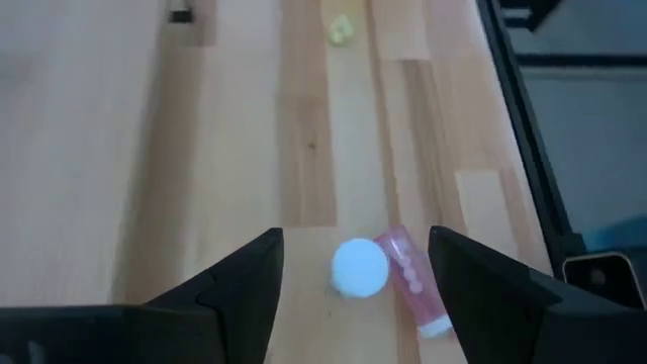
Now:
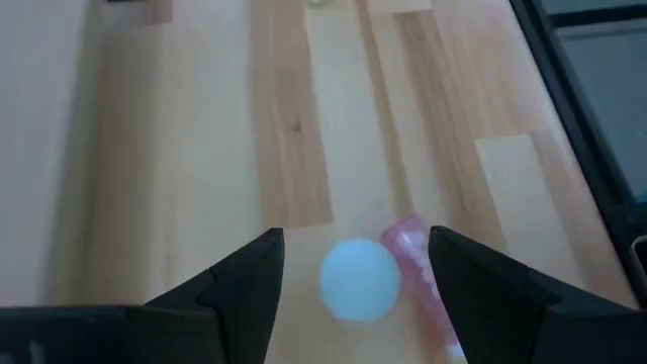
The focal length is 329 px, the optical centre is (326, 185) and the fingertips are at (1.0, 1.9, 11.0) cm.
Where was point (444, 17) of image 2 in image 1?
[439, 68]
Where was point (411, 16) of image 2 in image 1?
[414, 64]
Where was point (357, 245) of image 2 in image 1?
[360, 244]
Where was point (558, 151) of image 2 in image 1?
[518, 187]
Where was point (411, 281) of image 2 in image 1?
[395, 278]
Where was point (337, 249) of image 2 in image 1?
[345, 246]
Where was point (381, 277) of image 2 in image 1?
[377, 271]
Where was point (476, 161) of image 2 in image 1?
[454, 189]
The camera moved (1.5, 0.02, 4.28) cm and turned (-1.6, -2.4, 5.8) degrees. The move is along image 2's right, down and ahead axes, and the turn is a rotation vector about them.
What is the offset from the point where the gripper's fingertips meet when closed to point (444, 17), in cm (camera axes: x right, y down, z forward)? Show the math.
Match in image 1: (439, 68)
Lens distortion: small
Without the rotation = (439, 68) rotated by (1.6, 2.4, -5.8) degrees = (443, 44)
Disparity in y = 44 − 17 = 27 px
Pixels from centre = 44 − 185 = -141 px
Depth = (focal length × move down − pixels from centre × move ahead) ÷ disparity = (329 × 0.02 − (-141) × 4.28) ÷ 27 = (6.58 − (-603.48)) ÷ 27 = 610.06 ÷ 27 = 22.6 cm
Right of the camera = (x − centre x) × depth ÷ focal length = (444 − 326) × 22.6 ÷ 329 = 8.1 cm
Down from the camera = (y − centre y) × depth ÷ focal length = (17 − 185) × 22.6 ÷ 329 = -11.5 cm
From the fingertips = (right, down, depth) − fingertips = (8.1, -11.5, 22.6) − (1.0, 1.9, 11.0) = (7.1, -13.4, 11.6) cm
Is that point where the fingertips would close? no
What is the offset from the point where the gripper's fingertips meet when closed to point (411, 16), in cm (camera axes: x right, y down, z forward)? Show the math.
Match in image 1: (414, 64)
Lens distortion: small
Without the rotation = (414, 64) rotated by (1.6, 2.4, -5.8) degrees = (416, 43)
Disparity in y = 43 − 16 = 27 px
Pixels from centre = 43 − 185 = -142 px
Depth = (focal length × move down − pixels from centre × move ahead) ÷ disparity = (329 × 0.02 − (-142) × 4.28) ÷ 27 = (6.58 − (-607.76)) ÷ 27 = 614.34 ÷ 27 = 22.8 cm
Right of the camera = (x − centre x) × depth ÷ focal length = (411 − 326) × 22.8 ÷ 329 = 5.9 cm
Down from the camera = (y − centre y) × depth ÷ focal length = (16 − 185) × 22.8 ÷ 329 = -11.7 cm
From the fingertips = (right, down, depth) − fingertips = (5.9, -11.7, 22.8) − (1.0, 1.9, 11.0) = (4.9, -13.6, 11.8) cm
Is that point where the fingertips would close? no
